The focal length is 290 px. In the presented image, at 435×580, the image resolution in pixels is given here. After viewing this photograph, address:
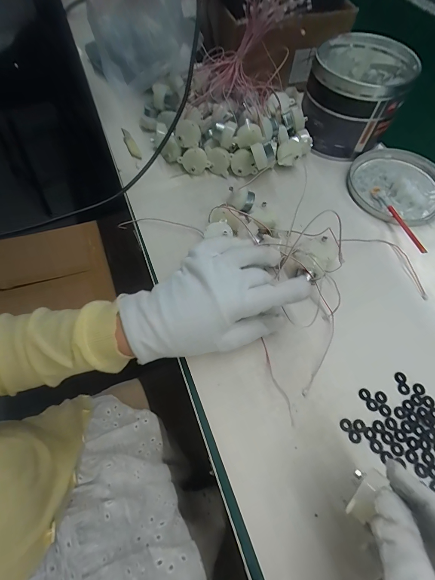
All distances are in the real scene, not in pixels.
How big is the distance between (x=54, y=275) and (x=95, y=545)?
463 millimetres

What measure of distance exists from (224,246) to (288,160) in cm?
19.7

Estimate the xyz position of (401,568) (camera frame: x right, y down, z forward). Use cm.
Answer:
(9.5, 14.4, 15.7)

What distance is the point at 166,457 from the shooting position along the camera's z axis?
0.413m

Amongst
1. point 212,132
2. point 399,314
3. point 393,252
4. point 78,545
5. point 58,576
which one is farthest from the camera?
point 212,132

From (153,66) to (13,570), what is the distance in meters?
0.518

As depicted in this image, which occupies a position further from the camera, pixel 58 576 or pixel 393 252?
pixel 393 252

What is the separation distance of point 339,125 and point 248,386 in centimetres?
36.7

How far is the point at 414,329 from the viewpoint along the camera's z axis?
12.17 inches

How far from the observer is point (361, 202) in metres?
0.391

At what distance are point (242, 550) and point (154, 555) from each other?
0.147 metres

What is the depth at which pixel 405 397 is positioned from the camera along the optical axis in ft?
0.909

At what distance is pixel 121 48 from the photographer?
446mm

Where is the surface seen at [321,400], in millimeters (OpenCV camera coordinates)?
(96, 101, 274)

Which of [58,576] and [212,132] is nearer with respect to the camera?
[58,576]

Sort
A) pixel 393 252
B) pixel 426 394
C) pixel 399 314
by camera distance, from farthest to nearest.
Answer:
pixel 393 252 > pixel 399 314 > pixel 426 394

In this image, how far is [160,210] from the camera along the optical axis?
0.393m

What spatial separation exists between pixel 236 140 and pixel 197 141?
0.051 m

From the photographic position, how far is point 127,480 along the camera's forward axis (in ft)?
1.136

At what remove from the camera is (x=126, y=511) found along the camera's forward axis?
12.32 inches

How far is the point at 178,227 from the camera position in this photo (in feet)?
1.189

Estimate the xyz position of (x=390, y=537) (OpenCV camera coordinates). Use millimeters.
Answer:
(96, 137, 168)

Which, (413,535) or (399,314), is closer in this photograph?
(413,535)
